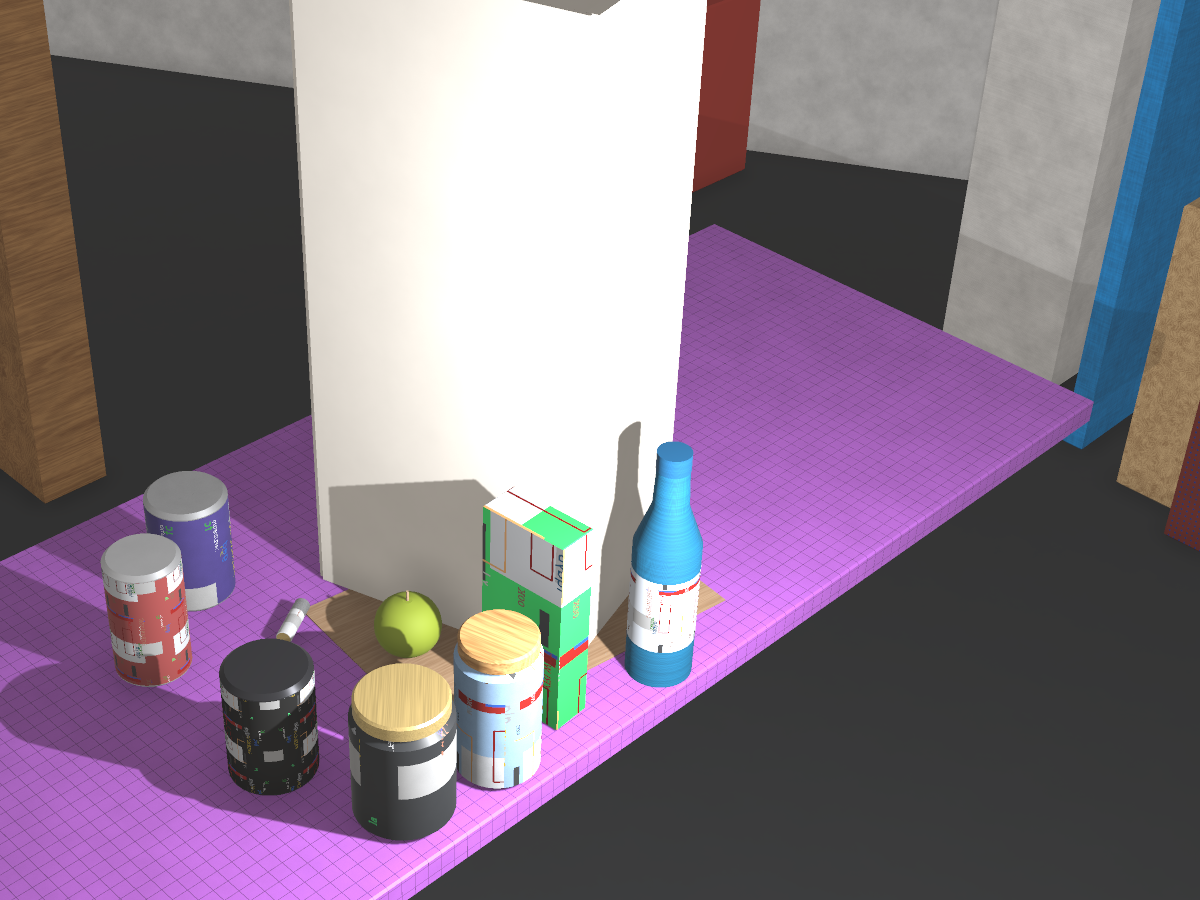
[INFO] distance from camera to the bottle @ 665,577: 1.56 metres
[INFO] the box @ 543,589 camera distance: 1.50 metres
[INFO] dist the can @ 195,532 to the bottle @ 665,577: 0.42 metres
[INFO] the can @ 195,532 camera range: 1.63 metres
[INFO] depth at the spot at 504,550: 1.52 metres
